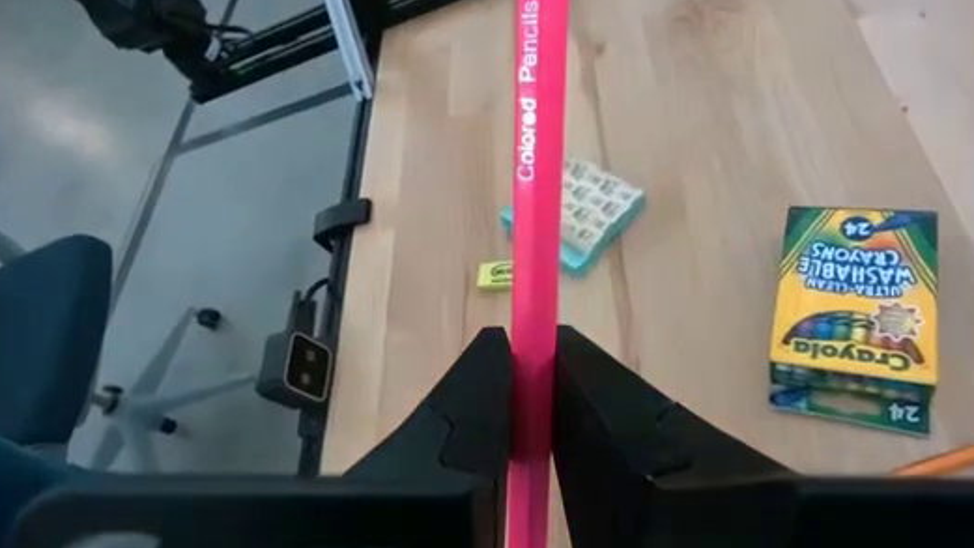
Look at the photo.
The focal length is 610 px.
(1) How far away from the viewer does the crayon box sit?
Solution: 0.302 m
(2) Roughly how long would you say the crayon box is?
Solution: 0.114 m
